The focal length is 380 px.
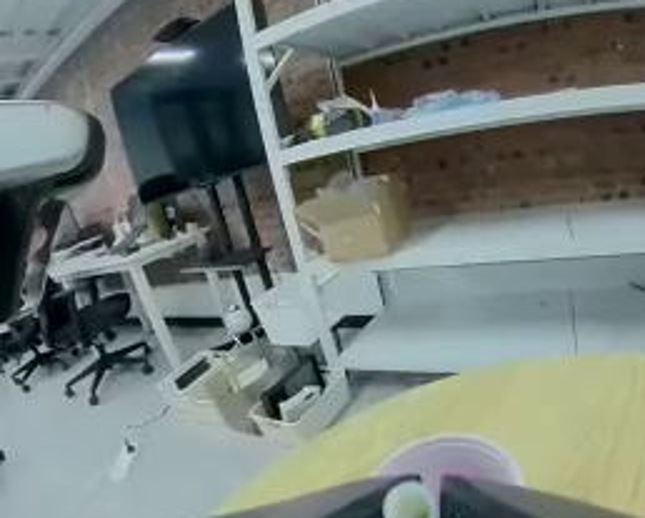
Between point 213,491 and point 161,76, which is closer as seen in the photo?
point 213,491

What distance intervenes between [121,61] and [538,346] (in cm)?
292.3

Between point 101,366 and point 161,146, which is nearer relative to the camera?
point 161,146

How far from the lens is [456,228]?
4.166ft

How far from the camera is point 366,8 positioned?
982 mm

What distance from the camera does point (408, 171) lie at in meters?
1.596

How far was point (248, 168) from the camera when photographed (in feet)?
5.169

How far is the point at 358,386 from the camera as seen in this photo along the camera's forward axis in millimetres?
1455

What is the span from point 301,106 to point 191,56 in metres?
0.537

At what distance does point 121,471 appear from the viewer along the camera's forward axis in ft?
4.493

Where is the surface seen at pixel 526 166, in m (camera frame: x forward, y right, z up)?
(1.341, 0.795, 0.390)

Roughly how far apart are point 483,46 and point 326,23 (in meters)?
0.667

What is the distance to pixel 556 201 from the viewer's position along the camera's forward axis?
132.0 cm

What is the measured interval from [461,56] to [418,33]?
0.199 m

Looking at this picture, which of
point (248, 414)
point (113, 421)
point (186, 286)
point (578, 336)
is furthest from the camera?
point (186, 286)

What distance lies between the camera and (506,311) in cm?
134.2

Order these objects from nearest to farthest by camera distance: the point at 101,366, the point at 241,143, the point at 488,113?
the point at 488,113 → the point at 241,143 → the point at 101,366

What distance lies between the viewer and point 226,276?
2.345m

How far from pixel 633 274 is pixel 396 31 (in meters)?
1.328

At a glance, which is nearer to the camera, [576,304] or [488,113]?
[488,113]

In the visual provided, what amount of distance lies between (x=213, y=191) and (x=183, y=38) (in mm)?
693

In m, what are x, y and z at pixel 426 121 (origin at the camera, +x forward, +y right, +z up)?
(0.979, 0.268, 0.382)

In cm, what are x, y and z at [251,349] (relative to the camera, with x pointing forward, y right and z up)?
(166.9, -31.8, -38.6)
